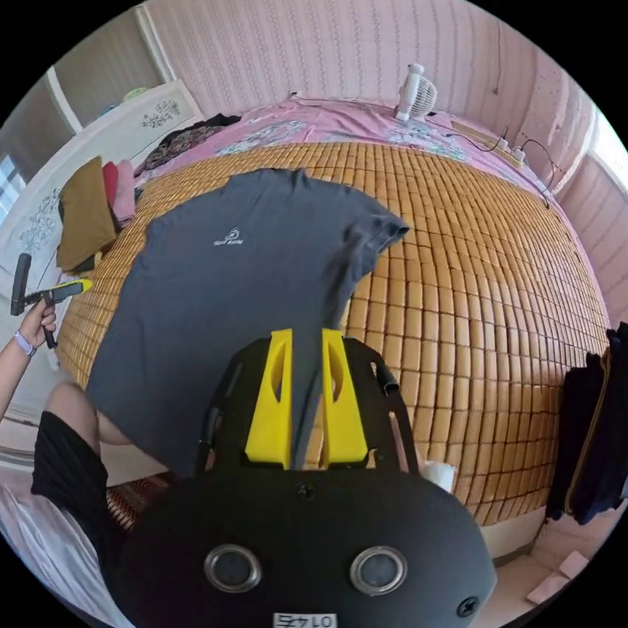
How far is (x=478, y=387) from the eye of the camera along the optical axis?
0.179 meters

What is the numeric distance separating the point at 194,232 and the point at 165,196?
32.4cm

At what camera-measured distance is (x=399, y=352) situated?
208 millimetres

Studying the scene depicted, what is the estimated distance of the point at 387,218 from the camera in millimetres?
280

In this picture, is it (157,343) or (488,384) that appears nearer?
(488,384)

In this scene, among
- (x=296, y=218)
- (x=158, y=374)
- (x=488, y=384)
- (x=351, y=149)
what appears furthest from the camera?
(x=351, y=149)

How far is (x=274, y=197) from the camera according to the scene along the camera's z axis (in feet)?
1.161

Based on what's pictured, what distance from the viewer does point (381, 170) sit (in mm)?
370

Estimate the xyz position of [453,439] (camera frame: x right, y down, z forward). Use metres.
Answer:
(0.149, 0.128, 0.160)

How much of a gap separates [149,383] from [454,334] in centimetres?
40.2

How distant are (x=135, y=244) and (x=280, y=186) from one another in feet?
1.263

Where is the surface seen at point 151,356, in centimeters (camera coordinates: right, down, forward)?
(-23.5, 5.7, 23.5)

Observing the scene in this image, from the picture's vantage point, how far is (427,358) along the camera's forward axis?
201mm

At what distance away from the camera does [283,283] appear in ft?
0.844

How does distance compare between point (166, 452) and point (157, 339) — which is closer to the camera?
point (166, 452)

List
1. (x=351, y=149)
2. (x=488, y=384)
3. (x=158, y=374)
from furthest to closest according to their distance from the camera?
(x=351, y=149)
(x=158, y=374)
(x=488, y=384)

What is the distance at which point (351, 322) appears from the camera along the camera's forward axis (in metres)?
0.230

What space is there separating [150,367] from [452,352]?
39.4 centimetres

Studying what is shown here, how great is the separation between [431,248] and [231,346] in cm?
30.7

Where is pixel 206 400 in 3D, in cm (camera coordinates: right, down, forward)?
(-12.4, 9.8, 20.3)

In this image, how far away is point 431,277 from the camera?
9.56 inches

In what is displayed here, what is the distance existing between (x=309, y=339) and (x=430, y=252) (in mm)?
213

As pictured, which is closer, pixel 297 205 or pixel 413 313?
pixel 413 313
